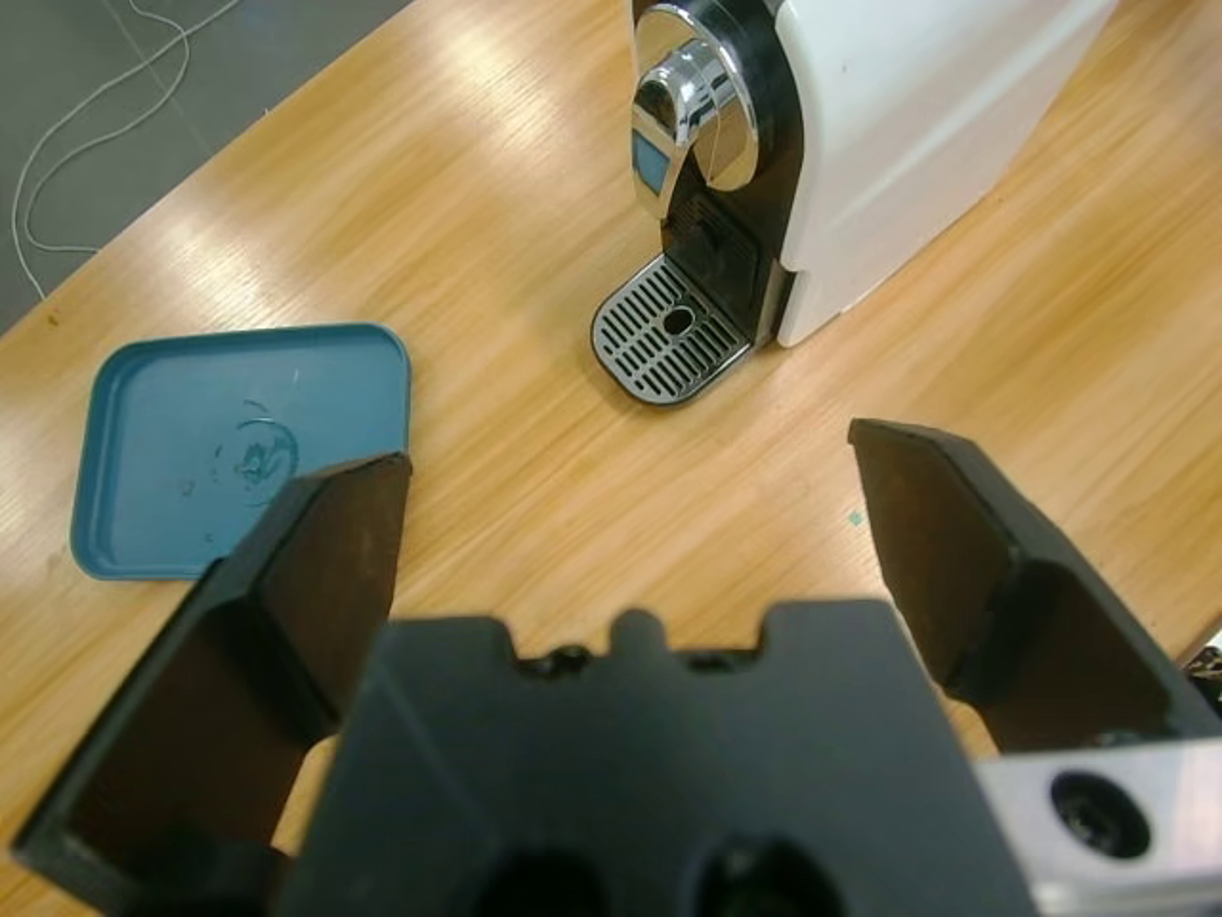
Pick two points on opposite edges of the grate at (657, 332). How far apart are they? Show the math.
Real size ≈ 8.2 cm
Endpoints: (619, 290), (705, 386)
Size in the image = √((705 - 619)² + (386 - 290)²) = 129 px
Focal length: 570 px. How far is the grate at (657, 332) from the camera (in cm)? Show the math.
Depth = focal length · real size / size in the image = 570 · 8.2 / 129 = 36.2 cm
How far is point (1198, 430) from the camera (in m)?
0.322
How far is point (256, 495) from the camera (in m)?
0.383
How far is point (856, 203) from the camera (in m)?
0.233
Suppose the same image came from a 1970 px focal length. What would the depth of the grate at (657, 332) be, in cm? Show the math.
Depth = focal length · real size / size in the image = 1970 · 8.2 / 129 = 125.2 cm
